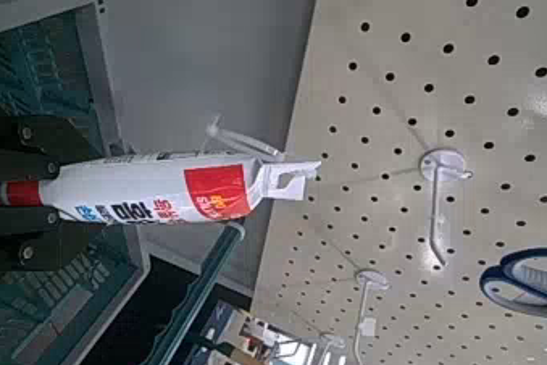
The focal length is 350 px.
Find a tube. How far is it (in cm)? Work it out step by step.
Pixel: (150, 188)
Endpoints: (139, 156), (140, 222)
Size in pixels = √((140 - 139)² + (222 - 156)²) = 66 px
True size ≈ 2.1 cm
Depth = focal length × true size / size in pixels = 350 × 2.1 / 66 = 11.1 cm
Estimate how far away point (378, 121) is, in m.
0.287
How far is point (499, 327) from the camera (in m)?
0.377
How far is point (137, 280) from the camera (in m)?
0.400
